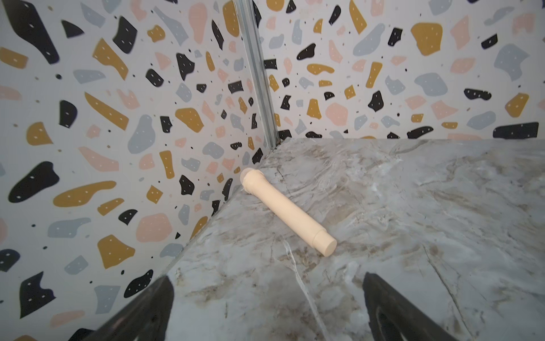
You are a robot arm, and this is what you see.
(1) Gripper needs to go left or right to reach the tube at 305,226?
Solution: right
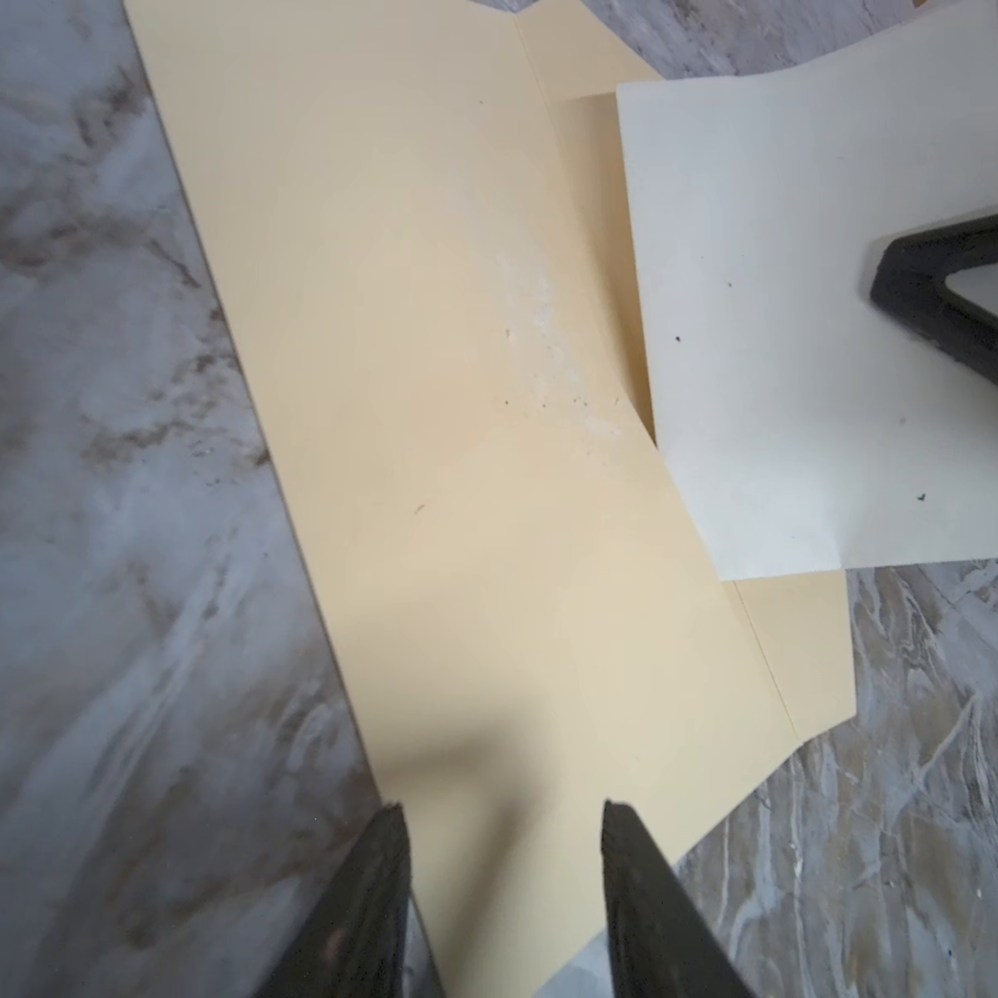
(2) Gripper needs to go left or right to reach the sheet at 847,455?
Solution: right
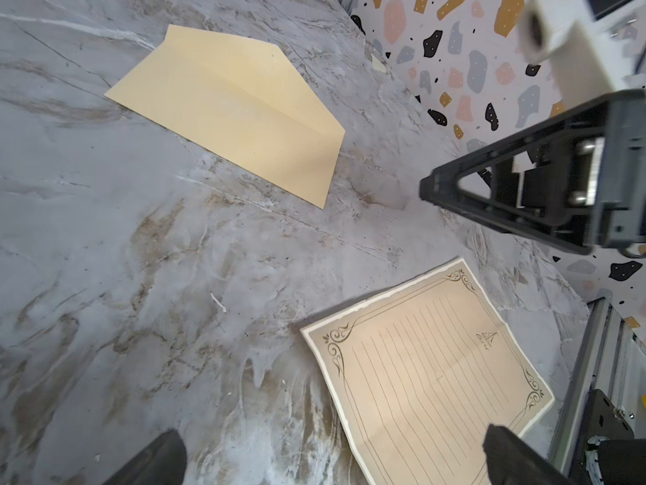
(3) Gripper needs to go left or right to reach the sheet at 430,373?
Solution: right
